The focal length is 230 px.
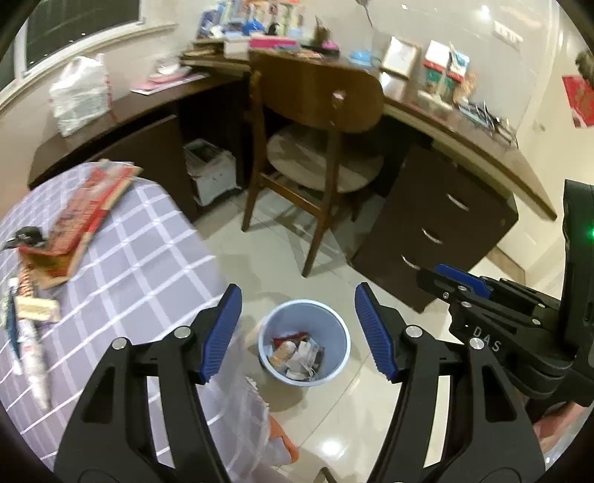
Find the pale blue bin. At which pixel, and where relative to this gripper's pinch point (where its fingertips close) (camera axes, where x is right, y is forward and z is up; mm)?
[336,327], offset (111, 490, -253)

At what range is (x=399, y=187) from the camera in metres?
0.660

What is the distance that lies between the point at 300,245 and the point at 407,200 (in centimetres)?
56.5

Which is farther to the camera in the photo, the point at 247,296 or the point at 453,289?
the point at 247,296

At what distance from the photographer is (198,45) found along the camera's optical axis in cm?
77.9

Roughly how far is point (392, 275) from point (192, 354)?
0.943 m

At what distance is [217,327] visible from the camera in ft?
0.266

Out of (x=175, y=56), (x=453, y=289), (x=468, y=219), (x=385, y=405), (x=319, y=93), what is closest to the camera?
(x=453, y=289)

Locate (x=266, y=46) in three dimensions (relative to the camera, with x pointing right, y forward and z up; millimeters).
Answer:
(-145, 793, 829)

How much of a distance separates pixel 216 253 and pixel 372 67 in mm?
1230

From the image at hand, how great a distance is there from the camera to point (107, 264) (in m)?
0.152

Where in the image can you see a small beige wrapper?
(37,310)

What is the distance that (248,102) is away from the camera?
0.912 m

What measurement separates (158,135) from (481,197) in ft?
3.349

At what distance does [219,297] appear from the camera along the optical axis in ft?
0.525

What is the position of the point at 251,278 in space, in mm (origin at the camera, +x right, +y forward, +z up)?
(-196, 938, -208)

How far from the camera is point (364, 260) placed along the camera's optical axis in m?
0.957

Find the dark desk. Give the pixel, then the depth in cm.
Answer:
[475,149], 38.1 cm

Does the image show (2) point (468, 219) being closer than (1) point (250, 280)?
Yes

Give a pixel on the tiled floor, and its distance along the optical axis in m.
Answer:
(371, 409), 0.618 m

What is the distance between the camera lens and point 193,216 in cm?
101.4

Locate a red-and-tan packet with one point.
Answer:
(85, 219)
